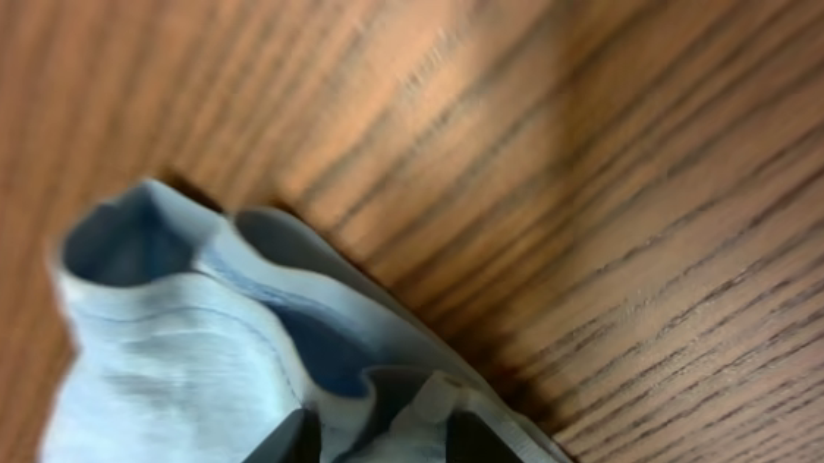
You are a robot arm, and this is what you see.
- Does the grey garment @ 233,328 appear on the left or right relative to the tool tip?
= left
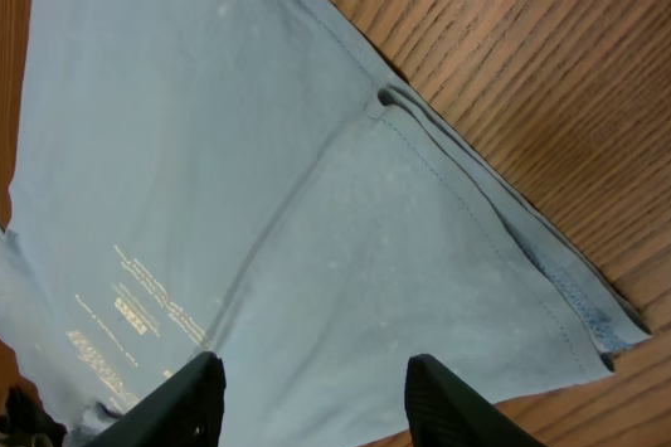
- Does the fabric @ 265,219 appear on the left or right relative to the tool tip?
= left
